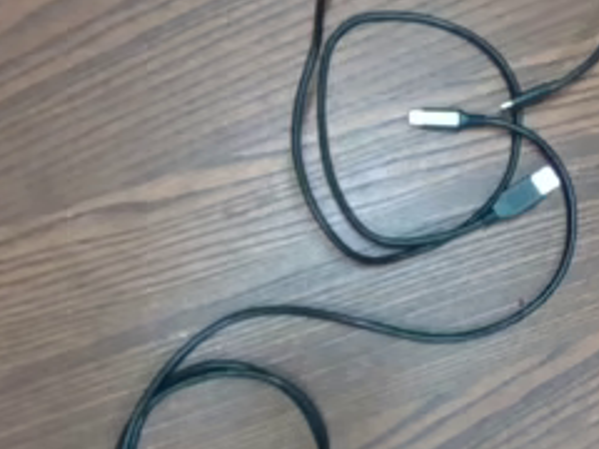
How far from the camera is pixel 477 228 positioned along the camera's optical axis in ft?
1.482

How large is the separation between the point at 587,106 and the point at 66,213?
29.5 cm

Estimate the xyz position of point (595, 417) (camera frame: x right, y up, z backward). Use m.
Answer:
(0.166, -0.110, -0.435)

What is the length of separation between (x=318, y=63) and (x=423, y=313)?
0.152 m

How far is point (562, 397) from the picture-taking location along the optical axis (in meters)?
0.438

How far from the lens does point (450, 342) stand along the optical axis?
445 millimetres

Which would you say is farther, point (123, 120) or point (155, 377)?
point (123, 120)

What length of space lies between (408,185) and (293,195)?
0.209 feet

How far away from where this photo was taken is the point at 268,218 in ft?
1.508

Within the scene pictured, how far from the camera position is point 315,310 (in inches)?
17.59

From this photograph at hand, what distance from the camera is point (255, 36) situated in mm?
473

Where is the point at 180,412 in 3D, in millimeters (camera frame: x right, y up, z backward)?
(-61, -101, -450)

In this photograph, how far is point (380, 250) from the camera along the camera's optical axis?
454 mm

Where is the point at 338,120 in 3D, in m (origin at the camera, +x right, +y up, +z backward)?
(0.023, 0.058, -0.464)

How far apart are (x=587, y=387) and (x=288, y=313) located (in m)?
0.174

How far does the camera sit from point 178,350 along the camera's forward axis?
1.472 feet

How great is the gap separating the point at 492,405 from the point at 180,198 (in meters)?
0.206

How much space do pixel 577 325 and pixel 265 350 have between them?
0.175m

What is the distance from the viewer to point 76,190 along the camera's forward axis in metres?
0.467
